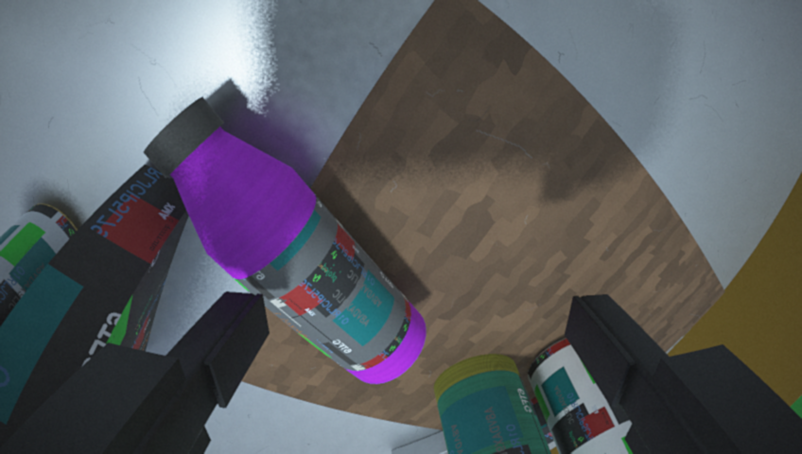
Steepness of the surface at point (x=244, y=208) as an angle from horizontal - 35 degrees
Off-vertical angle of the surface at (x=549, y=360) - 0 degrees
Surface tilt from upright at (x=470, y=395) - 0 degrees
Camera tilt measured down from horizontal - 57 degrees
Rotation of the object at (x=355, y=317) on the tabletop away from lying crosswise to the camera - 58 degrees
